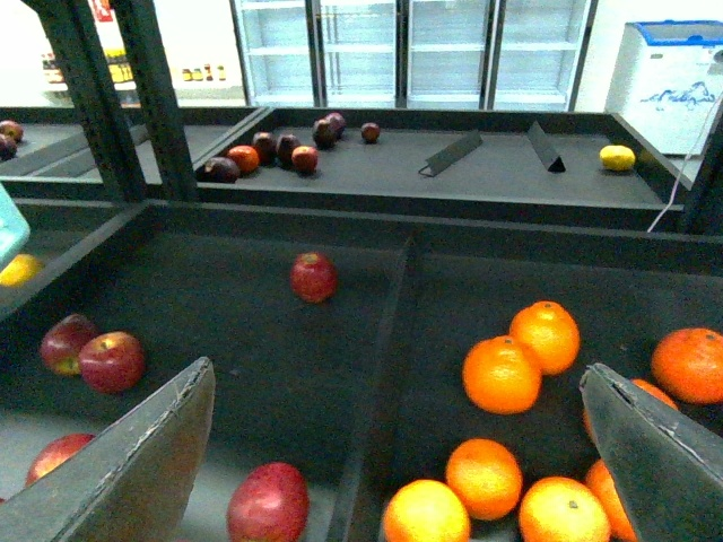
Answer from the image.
Query: How far does the camera sit from the spot at (620, 492)? Tell me briefly.
Result: Estimated at 8.8 cm.
Query: Give me the depth of the spot at (76, 499). Tell me briefly.
Result: 6.1 cm.
Query: Range to the spot at (189, 413)? Tell me briefly.
Result: Close to 8.4 cm.
Query: I want to know how far the spot at (663, 377) is from the camera. Tell me briefly.
Result: Around 56.4 cm.
